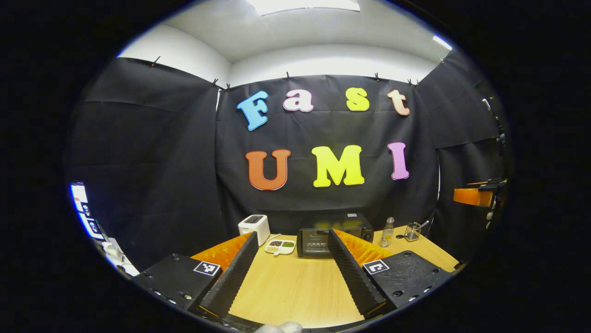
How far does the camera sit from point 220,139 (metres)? Approx. 0.920 metres
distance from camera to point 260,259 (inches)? Approx. 21.9 inches
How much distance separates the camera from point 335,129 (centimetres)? Approx. 92.4 centimetres
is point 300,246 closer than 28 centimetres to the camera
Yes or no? No
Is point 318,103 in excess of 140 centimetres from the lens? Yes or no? No
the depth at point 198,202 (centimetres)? Approx. 77.0 centimetres
